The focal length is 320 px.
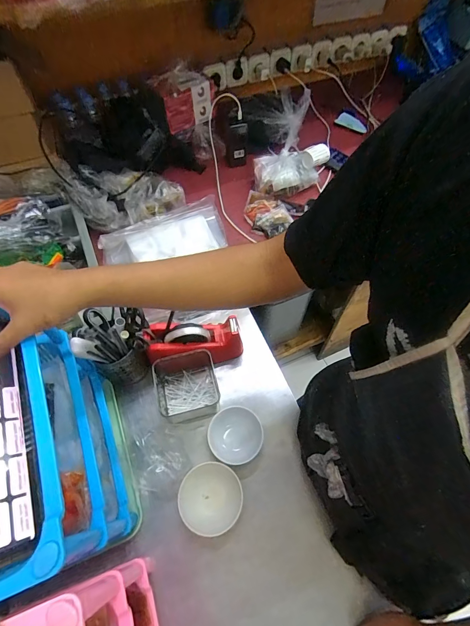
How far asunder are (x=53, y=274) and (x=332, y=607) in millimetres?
635

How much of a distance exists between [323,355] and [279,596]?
3.421 ft

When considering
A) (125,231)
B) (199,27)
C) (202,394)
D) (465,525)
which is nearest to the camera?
(465,525)

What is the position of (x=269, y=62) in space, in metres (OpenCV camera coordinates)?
(0.116, -0.841, 1.091)

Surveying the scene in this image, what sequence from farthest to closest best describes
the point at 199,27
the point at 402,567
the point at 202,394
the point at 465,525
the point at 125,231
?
the point at 199,27
the point at 125,231
the point at 202,394
the point at 402,567
the point at 465,525

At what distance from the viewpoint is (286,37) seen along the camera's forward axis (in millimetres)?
1113

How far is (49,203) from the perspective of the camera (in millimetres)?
768

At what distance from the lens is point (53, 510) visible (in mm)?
294

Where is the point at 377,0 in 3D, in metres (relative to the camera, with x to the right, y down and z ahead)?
(0.490, -1.076, 1.118)

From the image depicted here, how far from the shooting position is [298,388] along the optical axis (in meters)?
1.463

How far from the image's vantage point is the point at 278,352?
1322mm

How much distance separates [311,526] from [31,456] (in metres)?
0.467

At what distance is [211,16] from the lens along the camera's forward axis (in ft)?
3.038

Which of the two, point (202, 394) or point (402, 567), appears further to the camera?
point (202, 394)

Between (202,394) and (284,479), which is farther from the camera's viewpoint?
(202,394)

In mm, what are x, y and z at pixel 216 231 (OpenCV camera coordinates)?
(-49, -216, 862)

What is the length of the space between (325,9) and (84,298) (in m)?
1.346

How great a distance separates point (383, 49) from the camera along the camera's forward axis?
46.65 inches

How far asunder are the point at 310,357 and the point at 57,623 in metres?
1.314

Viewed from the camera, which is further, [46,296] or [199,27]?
[199,27]

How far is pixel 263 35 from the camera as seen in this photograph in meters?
1.038

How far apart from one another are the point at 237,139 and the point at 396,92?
699 millimetres

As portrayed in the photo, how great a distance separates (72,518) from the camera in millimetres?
403
